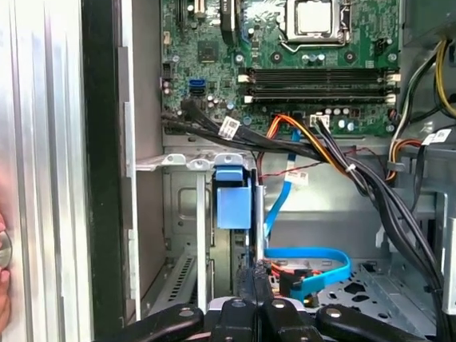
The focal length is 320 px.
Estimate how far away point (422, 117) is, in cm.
33.1
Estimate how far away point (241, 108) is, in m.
0.329
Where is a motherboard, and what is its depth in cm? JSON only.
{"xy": [266, 40], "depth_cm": 32.5}
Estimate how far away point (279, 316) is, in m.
0.099
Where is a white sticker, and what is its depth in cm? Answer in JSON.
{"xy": [230, 125], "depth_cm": 26.1}
